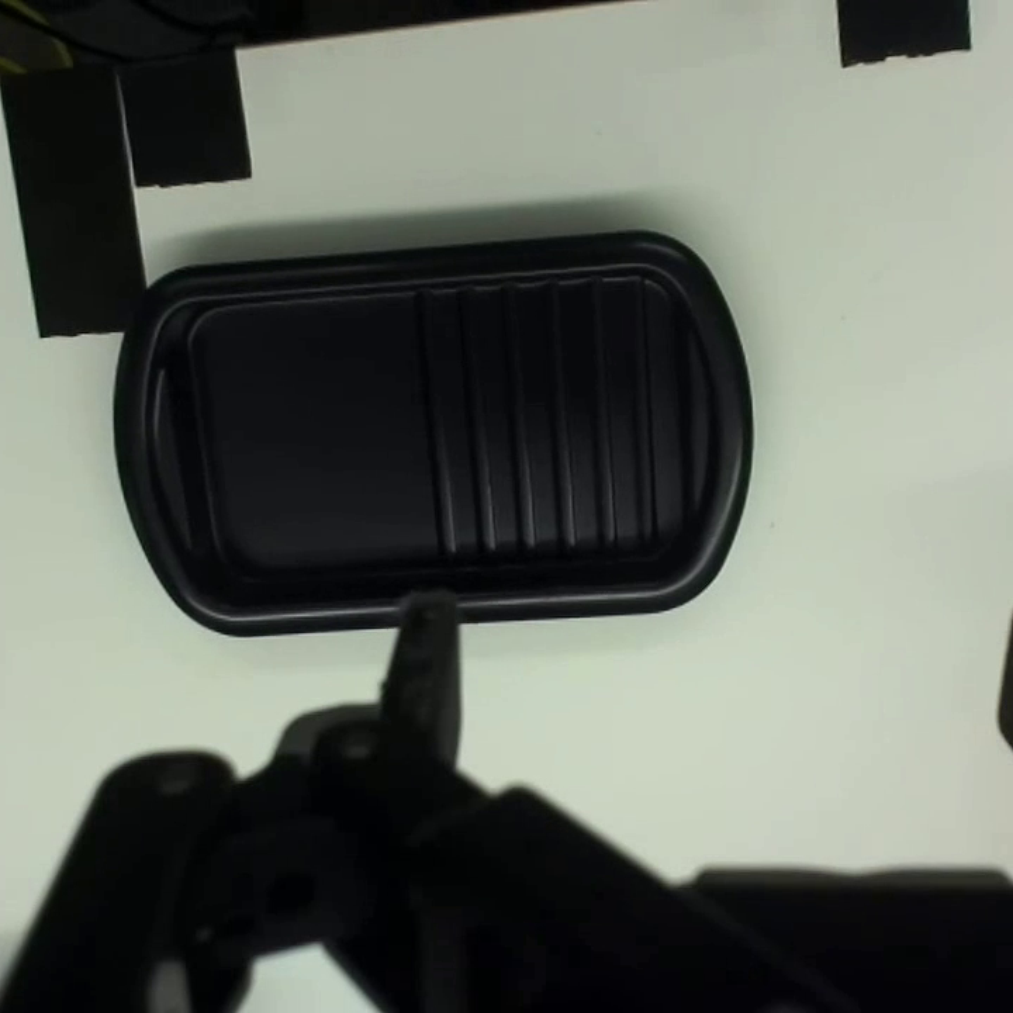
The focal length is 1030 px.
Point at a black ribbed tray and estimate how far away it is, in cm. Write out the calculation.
Location: (419, 417)
Endpoints: (119, 462), (750, 413)
Size in pixels = √((750 − 119)² + (462 − 413)²) = 633 px
Real size ≈ 25.7 cm
Depth = focal length × real size ÷ size in pixels = 1030 × 25.7 ÷ 633 = 41.8 cm
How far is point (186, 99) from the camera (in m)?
0.423
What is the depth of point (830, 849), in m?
0.471
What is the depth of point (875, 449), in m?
0.438
